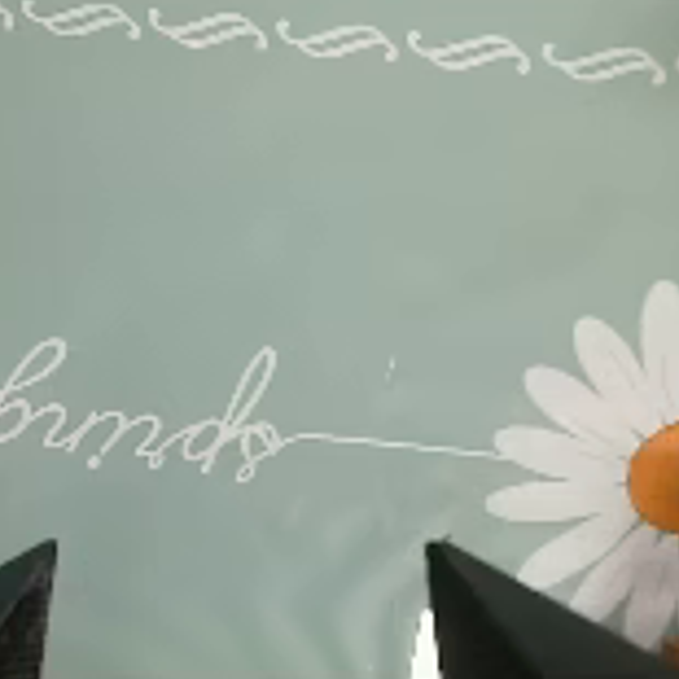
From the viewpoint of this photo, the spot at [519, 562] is 328 millimeters away.
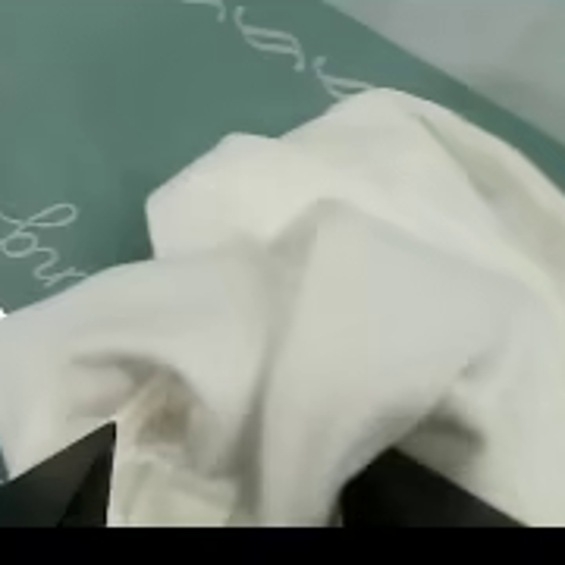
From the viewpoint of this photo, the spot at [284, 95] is 263 millimeters away.
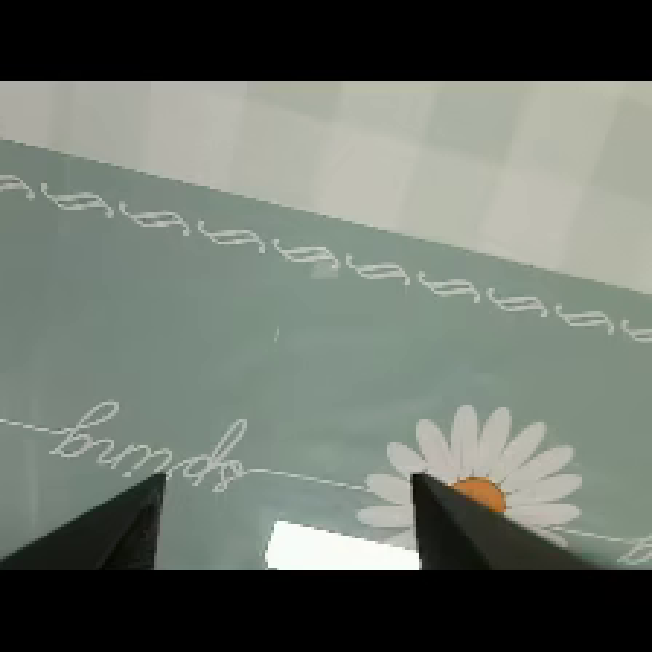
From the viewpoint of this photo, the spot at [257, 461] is 354 millimeters away.
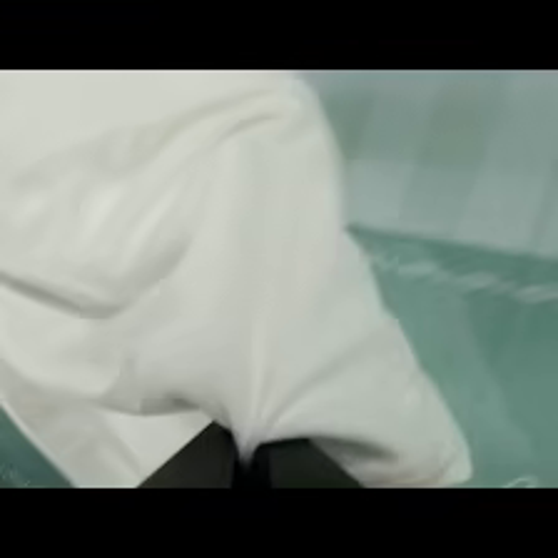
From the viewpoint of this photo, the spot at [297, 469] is 142 millimeters away.
